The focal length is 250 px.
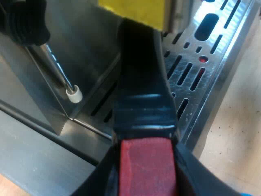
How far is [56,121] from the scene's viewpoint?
0.831ft

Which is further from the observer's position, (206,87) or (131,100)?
(206,87)

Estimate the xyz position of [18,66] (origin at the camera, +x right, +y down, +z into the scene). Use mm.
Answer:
(-87, -29, 188)

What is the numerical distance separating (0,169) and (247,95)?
31.0cm

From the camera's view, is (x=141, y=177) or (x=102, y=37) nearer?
(x=141, y=177)

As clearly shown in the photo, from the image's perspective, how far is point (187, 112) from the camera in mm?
264

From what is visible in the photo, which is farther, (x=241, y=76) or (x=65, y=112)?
(x=241, y=76)

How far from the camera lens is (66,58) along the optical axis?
0.223m

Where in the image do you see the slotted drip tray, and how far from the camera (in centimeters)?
(222, 65), 29.9 centimeters

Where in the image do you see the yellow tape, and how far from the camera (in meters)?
(130, 10), 0.084 meters

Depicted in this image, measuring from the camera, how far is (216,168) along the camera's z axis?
11.28 inches

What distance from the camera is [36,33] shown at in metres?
0.166

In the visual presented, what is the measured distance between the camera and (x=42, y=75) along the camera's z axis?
0.213m

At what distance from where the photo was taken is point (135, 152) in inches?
3.65

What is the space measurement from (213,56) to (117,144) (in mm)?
245

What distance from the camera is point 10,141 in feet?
0.850

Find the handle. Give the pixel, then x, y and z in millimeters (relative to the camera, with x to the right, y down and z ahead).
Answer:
(140, 89), at (3, -6, 105)

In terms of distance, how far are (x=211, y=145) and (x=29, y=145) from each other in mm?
208

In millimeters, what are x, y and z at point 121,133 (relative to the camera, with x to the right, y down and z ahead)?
(-5, 11, 96)

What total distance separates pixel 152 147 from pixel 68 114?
188mm
